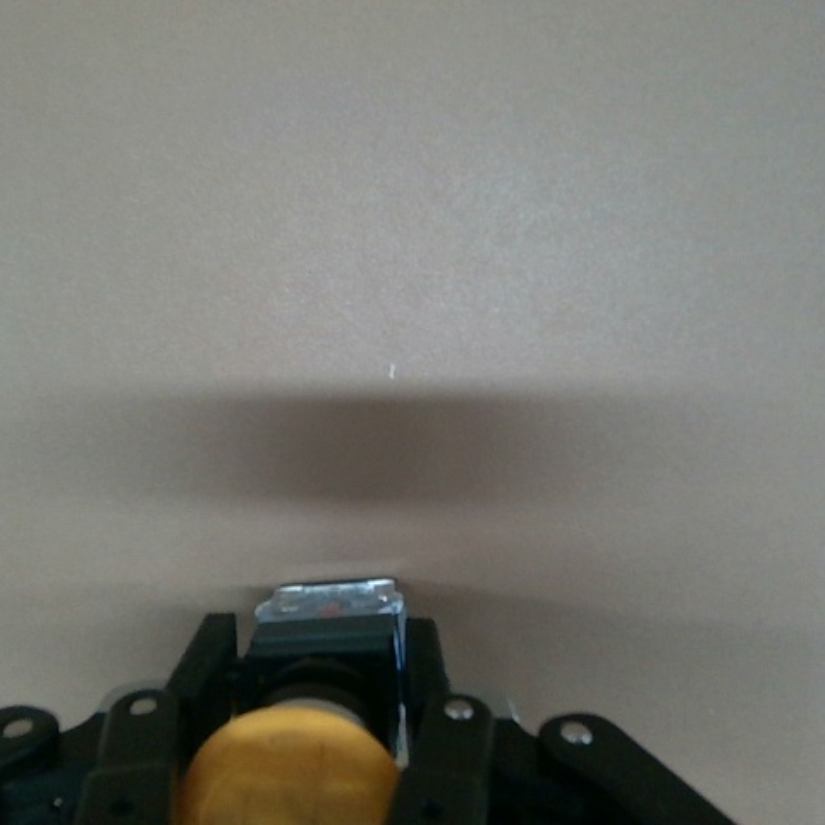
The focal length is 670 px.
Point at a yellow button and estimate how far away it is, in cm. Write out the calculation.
Location: (303, 722)
Opposite edges: (191, 763), (396, 763)
Span in pixels = 396 − 191 = 205 px
Physical span ≈ 3.3 cm
Distance from the camera = focal length × physical span ÷ span in pixels = 670 × 3.3 ÷ 205 = 10.8 cm
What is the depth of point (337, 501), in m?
0.18
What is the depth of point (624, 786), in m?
0.10
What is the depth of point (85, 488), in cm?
18.7
